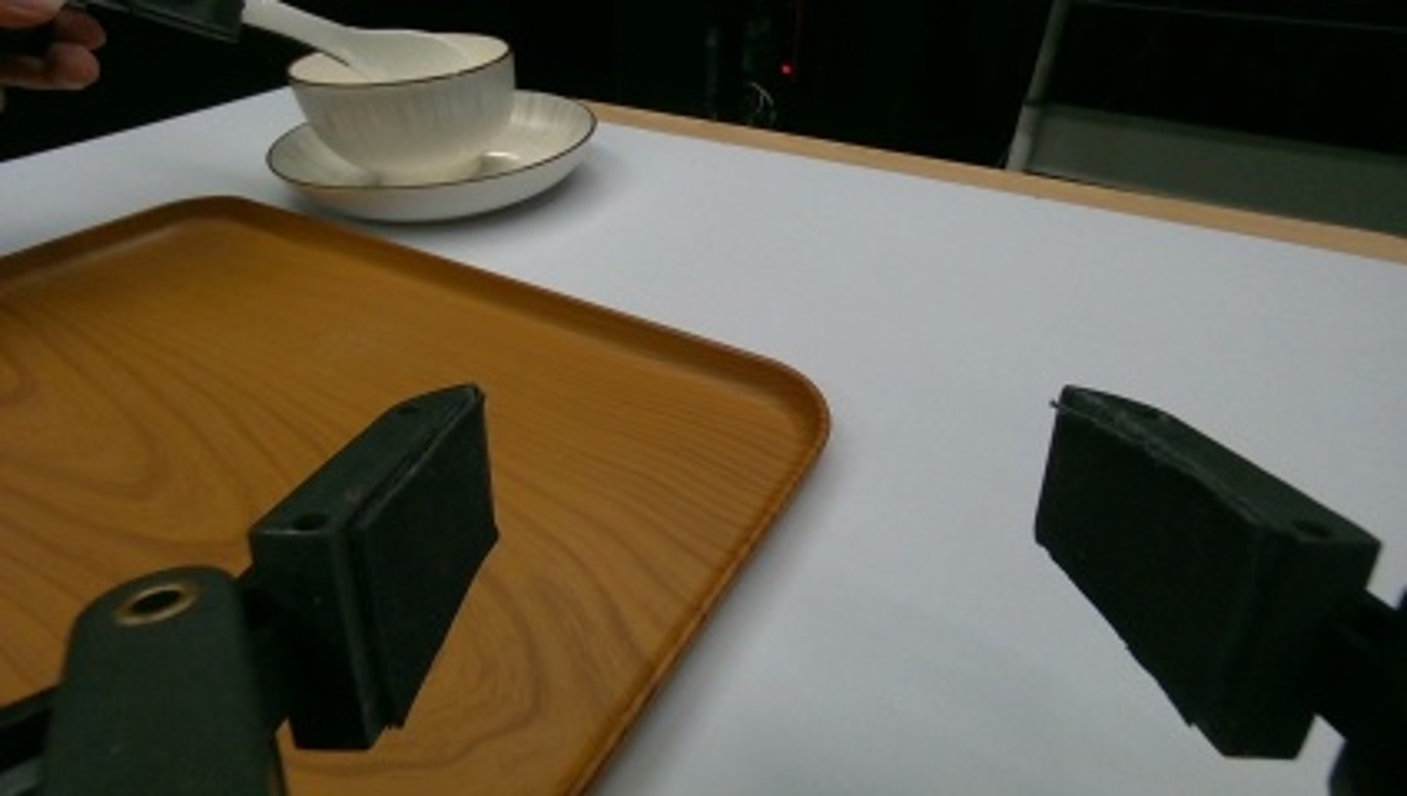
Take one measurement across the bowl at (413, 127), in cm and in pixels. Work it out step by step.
Actual size ~ 10.7 cm
Edges: (310, 120), (512, 100)
Apparent size = sqrt((512 - 310)**2 + (120 - 100)**2) = 203 px
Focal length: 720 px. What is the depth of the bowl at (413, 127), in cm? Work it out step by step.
Depth = focal length * actual size / apparent size = 720 * 10.7 / 203 = 38.0 cm
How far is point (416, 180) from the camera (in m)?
0.41
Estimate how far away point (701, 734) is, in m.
0.17
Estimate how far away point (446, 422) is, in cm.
8.3
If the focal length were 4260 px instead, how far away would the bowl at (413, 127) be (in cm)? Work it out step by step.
Depth = focal length * actual size / apparent size = 4260 * 10.7 / 203 = 224.5 cm
